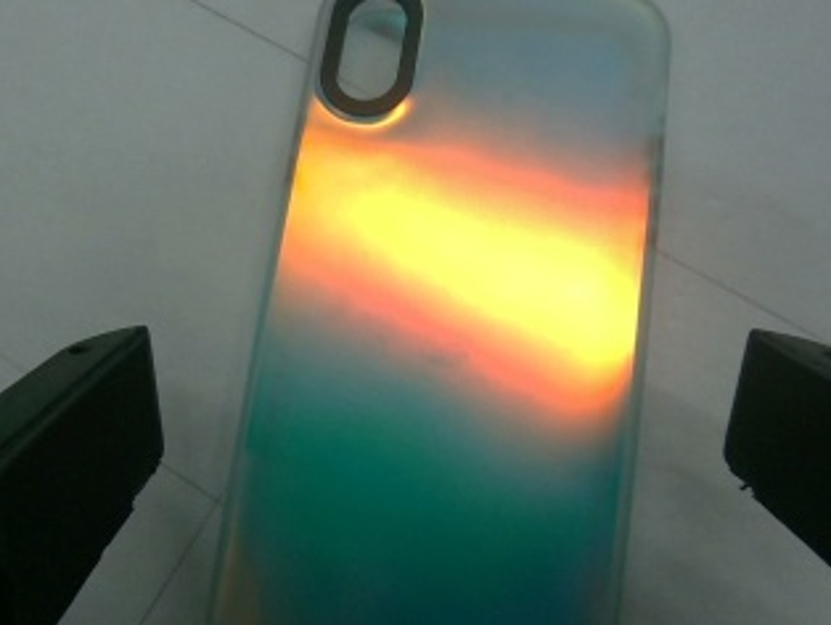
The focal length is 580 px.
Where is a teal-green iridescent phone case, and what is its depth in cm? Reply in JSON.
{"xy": [430, 496], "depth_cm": 11.6}
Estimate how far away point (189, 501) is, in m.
0.120
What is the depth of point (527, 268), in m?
0.122
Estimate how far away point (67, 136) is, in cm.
13.4
